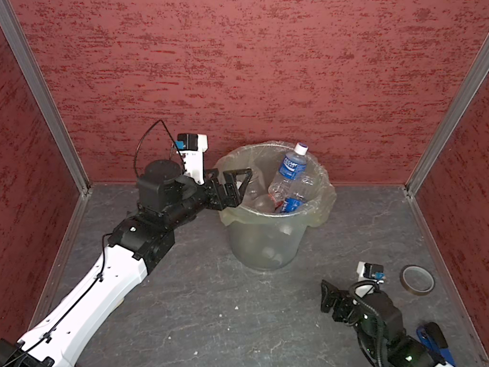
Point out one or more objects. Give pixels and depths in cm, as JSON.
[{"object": "tape roll", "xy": [417, 279], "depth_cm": 100.3}, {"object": "blue box cutter", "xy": [431, 334], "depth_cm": 85.4}]
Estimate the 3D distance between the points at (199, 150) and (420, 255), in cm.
80.8
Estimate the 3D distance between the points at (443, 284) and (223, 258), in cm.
66.0
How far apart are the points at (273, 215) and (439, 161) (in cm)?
69.9
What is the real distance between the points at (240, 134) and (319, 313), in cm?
58.8
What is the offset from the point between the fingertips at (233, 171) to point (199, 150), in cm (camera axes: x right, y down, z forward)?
-6.0, -2.6, -8.8
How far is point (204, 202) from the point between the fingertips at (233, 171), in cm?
11.6
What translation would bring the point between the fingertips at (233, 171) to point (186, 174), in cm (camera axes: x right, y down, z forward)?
-8.5, 1.7, -8.7
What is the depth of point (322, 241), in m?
1.09
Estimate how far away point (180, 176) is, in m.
0.54
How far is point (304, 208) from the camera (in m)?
0.80
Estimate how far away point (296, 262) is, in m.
1.04
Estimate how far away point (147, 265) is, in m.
0.53
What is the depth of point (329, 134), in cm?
109.3
